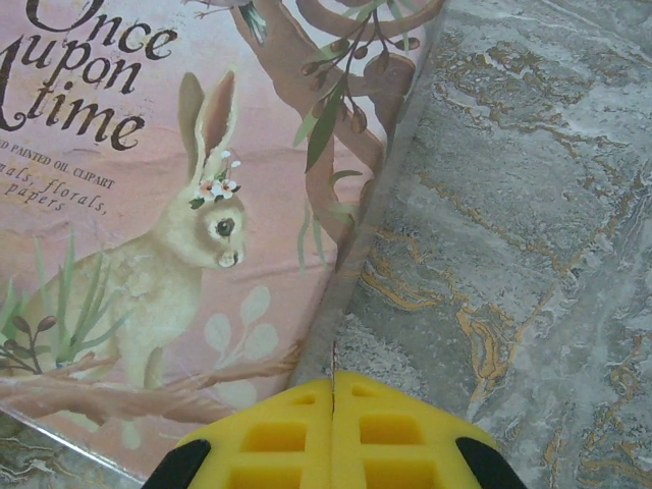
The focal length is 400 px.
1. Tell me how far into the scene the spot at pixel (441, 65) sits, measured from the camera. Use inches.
7.7
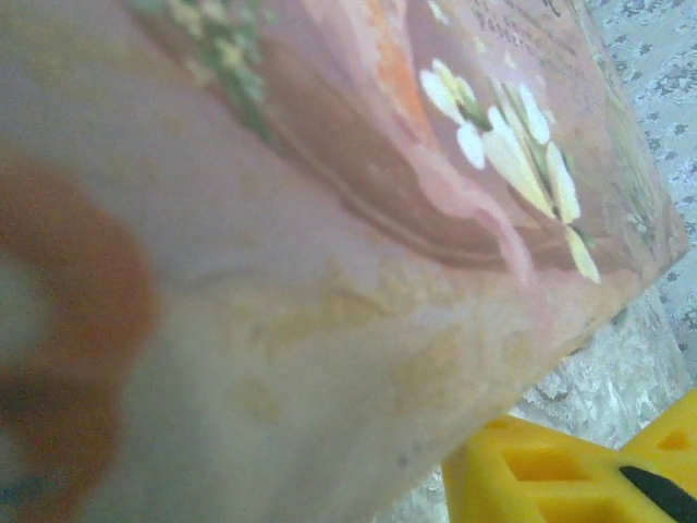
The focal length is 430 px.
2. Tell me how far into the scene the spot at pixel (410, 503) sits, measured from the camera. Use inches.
5.4
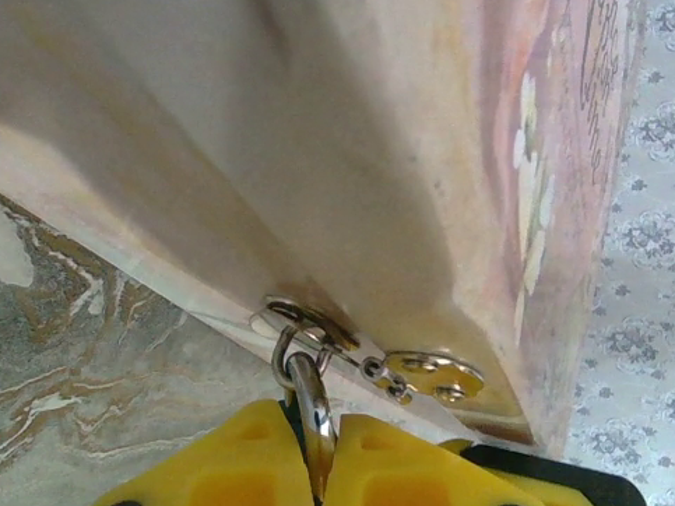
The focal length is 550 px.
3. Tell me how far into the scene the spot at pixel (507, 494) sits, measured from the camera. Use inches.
2.6
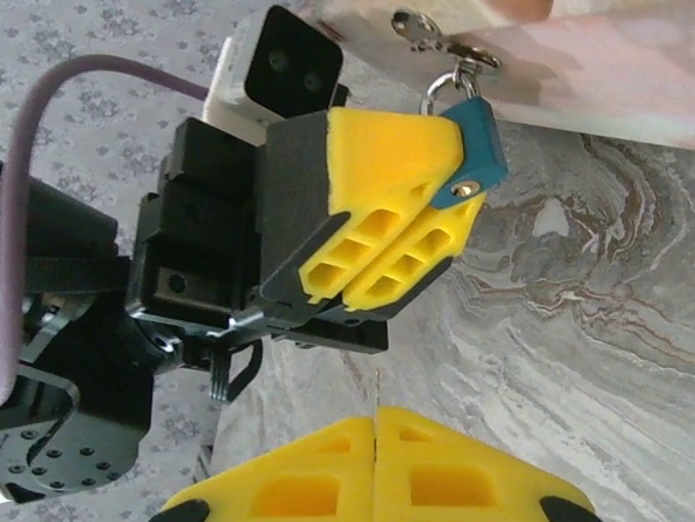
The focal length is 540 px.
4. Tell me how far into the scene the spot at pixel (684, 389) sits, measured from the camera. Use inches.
6.6
